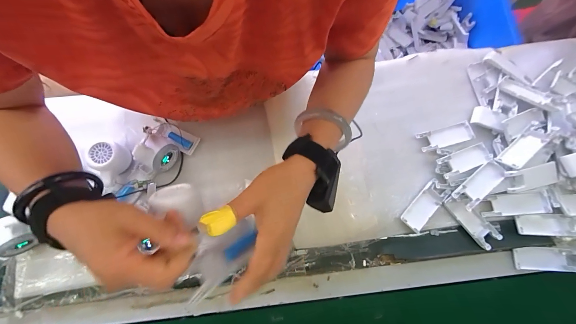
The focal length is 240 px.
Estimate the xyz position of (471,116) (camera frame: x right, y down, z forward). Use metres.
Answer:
(0.370, -0.092, 0.493)

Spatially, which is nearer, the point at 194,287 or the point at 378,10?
the point at 378,10

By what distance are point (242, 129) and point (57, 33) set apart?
1.077 feet

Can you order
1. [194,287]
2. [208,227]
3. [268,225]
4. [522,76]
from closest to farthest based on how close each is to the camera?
[208,227]
[268,225]
[194,287]
[522,76]

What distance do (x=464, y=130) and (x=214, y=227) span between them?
0.509 metres

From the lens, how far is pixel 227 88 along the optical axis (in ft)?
0.993

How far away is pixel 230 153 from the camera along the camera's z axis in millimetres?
501

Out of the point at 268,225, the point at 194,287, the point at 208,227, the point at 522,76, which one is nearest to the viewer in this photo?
the point at 208,227

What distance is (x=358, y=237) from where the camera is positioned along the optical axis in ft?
1.462

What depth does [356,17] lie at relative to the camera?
0.232 meters

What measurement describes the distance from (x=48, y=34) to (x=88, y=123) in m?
0.342

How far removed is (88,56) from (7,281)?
1.636 ft

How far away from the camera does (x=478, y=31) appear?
709 mm

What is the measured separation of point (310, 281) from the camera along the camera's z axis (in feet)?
1.432

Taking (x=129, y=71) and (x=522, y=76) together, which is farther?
(x=522, y=76)

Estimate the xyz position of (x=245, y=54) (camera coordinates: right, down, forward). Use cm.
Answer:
(-4.5, -11.3, 25.9)

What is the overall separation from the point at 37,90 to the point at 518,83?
78.5 centimetres

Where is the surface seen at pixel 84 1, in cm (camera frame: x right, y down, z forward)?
(-15.0, -11.9, 18.1)

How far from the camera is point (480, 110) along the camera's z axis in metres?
0.493

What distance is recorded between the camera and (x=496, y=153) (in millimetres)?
462

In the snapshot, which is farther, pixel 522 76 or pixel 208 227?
pixel 522 76

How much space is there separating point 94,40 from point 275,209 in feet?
0.699

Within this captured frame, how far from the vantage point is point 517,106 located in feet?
1.531
